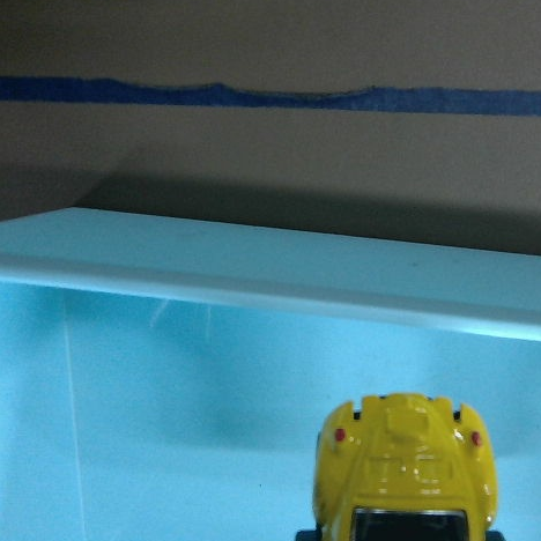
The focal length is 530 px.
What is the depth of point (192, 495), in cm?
28.0
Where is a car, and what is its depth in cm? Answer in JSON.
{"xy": [405, 474], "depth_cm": 13.0}
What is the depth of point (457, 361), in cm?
24.7
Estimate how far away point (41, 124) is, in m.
0.229
